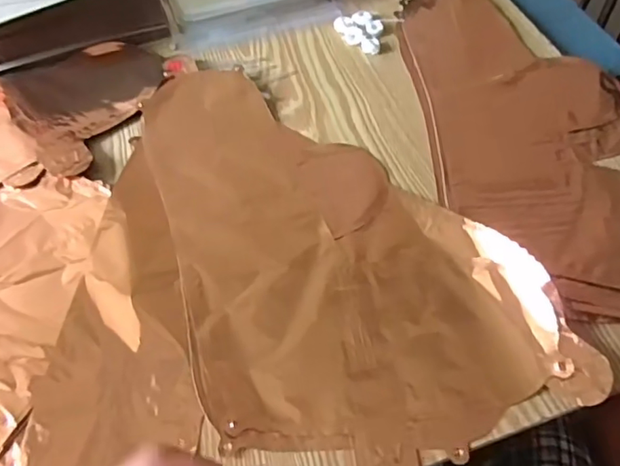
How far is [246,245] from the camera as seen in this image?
1.481 feet

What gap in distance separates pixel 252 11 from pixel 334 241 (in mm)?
337

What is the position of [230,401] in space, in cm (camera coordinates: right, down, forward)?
(-5.6, 11.7, 37.9)

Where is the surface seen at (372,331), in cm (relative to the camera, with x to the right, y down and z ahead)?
(4.7, 7.3, 40.8)

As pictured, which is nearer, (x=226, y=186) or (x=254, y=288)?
(x=254, y=288)

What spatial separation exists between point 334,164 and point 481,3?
299 mm

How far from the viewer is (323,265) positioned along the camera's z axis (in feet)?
1.441

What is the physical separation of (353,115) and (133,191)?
22.6 centimetres

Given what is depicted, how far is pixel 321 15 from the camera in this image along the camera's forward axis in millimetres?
612

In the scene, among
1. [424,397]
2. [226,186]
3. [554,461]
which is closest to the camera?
[424,397]

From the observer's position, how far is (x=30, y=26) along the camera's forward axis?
0.535 metres

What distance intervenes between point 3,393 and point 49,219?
148 mm

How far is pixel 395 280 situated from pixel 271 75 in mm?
274

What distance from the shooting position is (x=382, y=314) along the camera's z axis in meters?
0.415

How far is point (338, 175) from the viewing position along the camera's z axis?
0.487 metres

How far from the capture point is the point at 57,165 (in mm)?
484

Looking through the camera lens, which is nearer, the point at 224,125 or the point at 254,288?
the point at 254,288

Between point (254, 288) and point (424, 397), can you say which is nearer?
point (424, 397)

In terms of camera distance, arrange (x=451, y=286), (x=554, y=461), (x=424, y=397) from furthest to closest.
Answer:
1. (x=554, y=461)
2. (x=451, y=286)
3. (x=424, y=397)

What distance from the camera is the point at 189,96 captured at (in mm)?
536

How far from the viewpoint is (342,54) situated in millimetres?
577

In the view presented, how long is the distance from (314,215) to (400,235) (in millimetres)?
76

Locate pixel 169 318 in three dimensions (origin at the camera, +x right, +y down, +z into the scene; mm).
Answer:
(-108, 65, 413)
